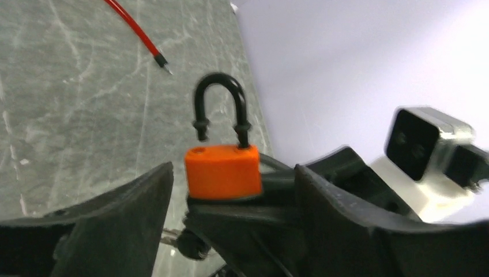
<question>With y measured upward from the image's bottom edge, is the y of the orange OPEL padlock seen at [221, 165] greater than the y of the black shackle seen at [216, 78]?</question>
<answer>no</answer>
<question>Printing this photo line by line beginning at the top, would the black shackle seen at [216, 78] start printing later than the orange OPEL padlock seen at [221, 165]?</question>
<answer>no</answer>
